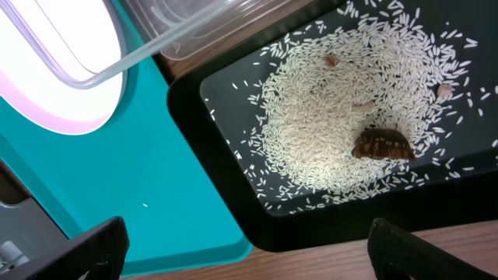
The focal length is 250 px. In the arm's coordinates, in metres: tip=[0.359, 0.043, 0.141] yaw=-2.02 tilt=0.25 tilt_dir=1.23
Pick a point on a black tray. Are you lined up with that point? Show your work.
Black tray: at (445, 203)
Where the gripper would land: (288, 108)
Offset right in the picture ≈ 0.136 m
Offset up in the picture ≈ -0.066 m
Picture right, in the arm's axes = (cos(yaw), sin(yaw)) = (cos(-2.02), sin(-2.02)) = (-0.434, -0.901)
Picture up, in the arm's axes = (-sin(yaw), cos(yaw)) = (0.901, -0.434)
Move = offset right × picture right + offset up × picture up = 0.136 × (-0.434, -0.901) + (-0.066) × (0.901, -0.434) = (-0.118, -0.094) m
New position = tip + move = (0.359, 0.043) + (-0.118, -0.094) = (0.241, -0.051) m
Length of the move = √((-0.118)² + (-0.094)²) = 0.151 m
Lined up (within 0.02 m)? 0.151 ≥ 0.02, so no
